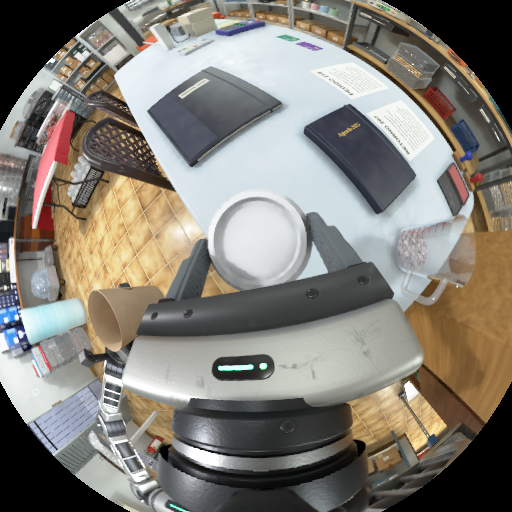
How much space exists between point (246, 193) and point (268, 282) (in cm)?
7.4

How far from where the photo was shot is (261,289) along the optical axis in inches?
2.63

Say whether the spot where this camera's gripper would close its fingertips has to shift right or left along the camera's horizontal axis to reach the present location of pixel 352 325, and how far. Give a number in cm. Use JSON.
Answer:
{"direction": "right", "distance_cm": 2.8}

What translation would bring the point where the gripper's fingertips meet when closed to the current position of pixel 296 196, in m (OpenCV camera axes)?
(0.068, -0.083, 0.124)

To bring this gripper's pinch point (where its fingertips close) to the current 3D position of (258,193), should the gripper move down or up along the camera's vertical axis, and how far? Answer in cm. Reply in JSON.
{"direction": "up", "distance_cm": 3.1}

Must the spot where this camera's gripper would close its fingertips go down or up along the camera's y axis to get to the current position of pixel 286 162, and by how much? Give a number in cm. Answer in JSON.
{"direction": "up", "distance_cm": 15.0}

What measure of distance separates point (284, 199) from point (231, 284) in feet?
0.280

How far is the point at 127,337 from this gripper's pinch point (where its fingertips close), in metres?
0.198

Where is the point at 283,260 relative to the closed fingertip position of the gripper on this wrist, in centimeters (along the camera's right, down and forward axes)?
(2.1, 2.3, -1.6)

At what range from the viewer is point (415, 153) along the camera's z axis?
227 millimetres

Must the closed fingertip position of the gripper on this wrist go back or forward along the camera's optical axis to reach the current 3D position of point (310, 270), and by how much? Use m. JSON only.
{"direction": "forward", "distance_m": 0.126}

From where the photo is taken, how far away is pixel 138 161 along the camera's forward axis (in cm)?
48.1

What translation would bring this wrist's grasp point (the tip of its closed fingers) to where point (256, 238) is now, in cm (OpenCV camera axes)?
(0.0, 0.5, -1.4)

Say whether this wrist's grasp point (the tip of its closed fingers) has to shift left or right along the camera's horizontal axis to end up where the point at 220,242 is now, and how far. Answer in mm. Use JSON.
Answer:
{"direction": "left", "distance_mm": 31}

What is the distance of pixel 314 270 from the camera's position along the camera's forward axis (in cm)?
27.7

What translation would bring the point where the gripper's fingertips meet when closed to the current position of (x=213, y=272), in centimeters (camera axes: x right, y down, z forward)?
(-27.4, 12.5, 92.8)

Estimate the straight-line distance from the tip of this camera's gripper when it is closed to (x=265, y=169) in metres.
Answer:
0.188

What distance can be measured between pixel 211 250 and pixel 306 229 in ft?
0.266

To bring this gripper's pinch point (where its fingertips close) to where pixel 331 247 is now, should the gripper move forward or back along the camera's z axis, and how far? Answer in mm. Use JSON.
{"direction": "back", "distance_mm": 56}

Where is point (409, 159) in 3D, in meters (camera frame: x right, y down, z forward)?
(0.347, -0.218, 0.232)
